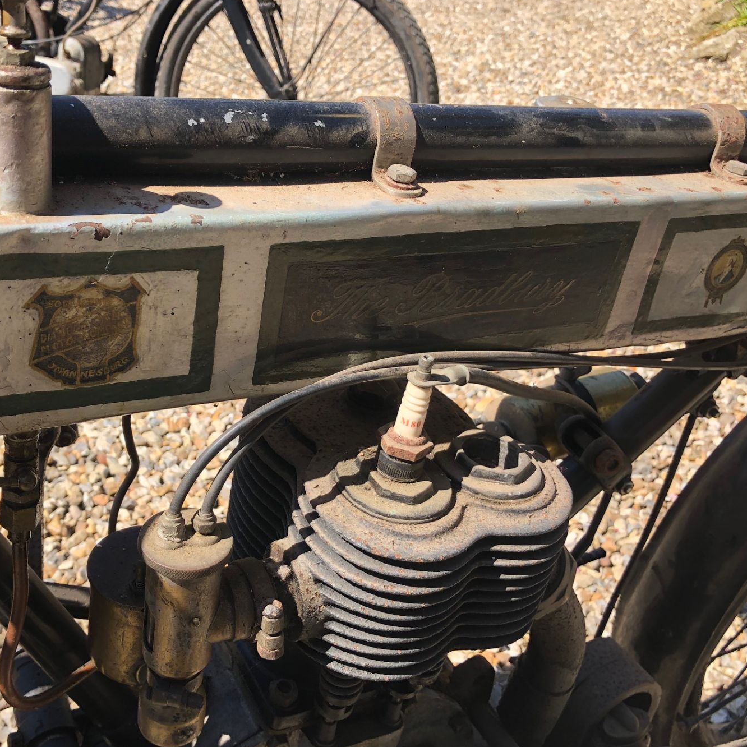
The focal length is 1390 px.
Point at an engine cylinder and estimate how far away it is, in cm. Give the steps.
Pixel: (400, 533)
Edge pixels: (232, 490), (548, 575)
Size in pixels = √((548 − 232)² + (575 − 490)²) = 327 px
True size ≈ 16.8 cm
Depth = focal length × true size / size in pixels = 1390 × 16.8 / 327 = 71.4 cm
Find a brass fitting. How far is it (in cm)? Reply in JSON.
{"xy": [179, 624], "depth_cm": 68.2}
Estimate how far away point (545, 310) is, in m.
0.728
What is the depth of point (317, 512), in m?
0.705
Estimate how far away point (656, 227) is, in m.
0.718
